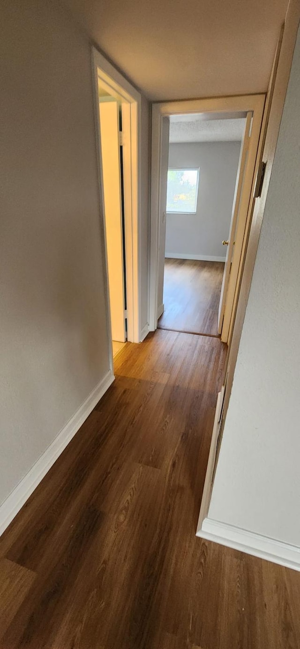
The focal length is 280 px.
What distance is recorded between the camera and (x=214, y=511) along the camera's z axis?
1169 mm

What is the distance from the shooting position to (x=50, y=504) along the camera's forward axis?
4.47 feet

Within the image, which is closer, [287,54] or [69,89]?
[287,54]

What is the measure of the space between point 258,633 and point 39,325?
1.44 m

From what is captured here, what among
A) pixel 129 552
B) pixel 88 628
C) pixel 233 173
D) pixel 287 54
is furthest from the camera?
pixel 233 173

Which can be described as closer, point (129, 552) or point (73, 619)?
point (73, 619)

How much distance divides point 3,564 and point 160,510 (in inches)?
26.8

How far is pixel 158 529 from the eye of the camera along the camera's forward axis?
1.26 meters

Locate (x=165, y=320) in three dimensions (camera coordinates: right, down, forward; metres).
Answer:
(0.19, -0.05, 3.43)

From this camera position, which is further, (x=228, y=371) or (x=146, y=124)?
(x=146, y=124)

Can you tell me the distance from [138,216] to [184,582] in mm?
2314

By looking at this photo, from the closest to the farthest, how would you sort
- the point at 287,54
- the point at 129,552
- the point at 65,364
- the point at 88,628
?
the point at 287,54 → the point at 88,628 → the point at 129,552 → the point at 65,364

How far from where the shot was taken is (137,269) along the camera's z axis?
8.28ft

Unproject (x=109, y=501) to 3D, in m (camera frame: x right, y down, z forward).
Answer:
(-0.20, 0.87, 1.38)

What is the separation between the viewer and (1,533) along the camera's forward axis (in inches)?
48.5

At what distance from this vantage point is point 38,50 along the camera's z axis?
42.8 inches

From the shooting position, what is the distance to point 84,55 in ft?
4.52

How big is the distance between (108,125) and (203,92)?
0.73 metres

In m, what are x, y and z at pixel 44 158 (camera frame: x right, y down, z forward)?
(-0.45, -0.71, 1.19)

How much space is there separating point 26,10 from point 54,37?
17 centimetres

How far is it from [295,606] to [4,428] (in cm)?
132

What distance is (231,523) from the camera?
3.85 ft

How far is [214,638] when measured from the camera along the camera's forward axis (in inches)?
37.7
